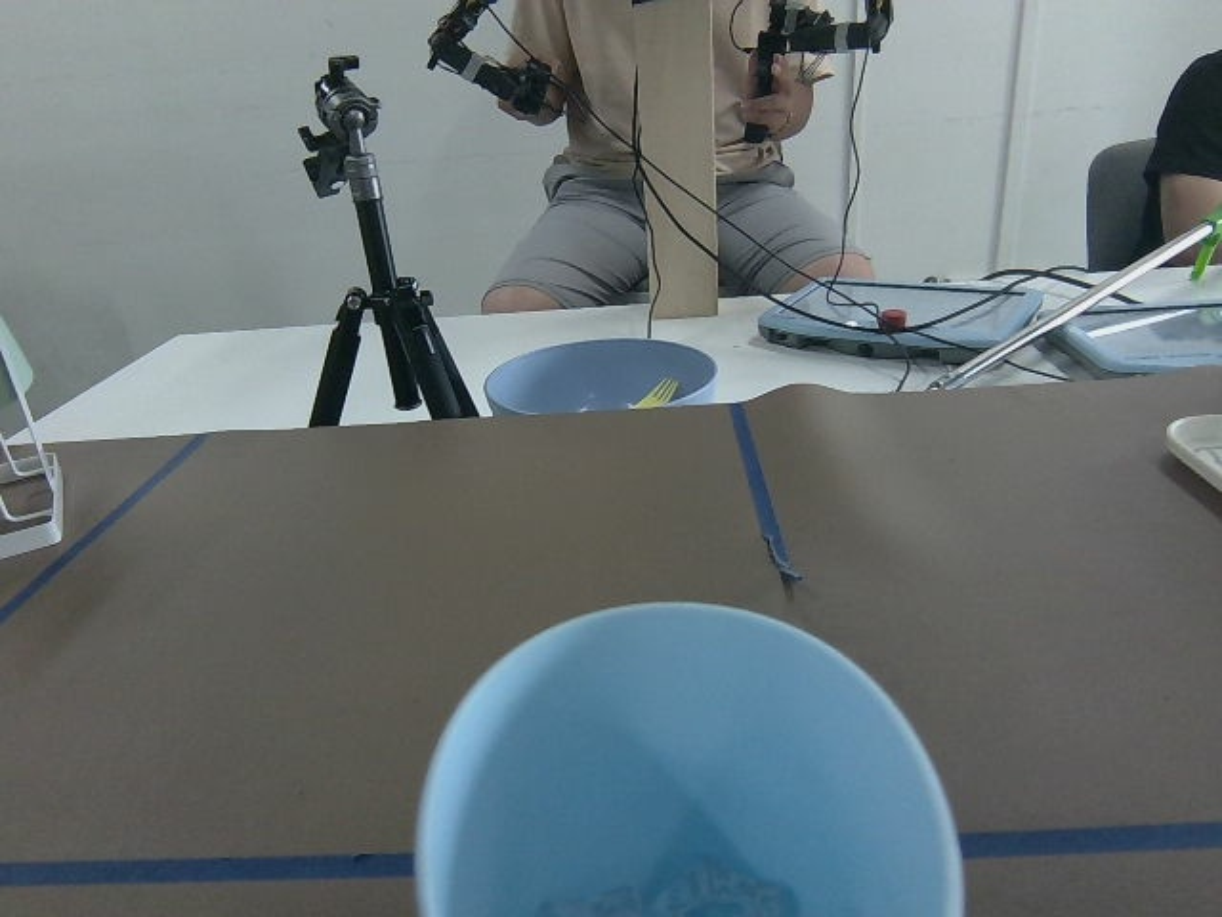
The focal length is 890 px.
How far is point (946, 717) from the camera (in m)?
0.34
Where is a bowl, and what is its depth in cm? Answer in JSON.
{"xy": [608, 373], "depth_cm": 82.8}
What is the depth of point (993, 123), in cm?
238.8
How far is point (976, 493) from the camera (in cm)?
50.0
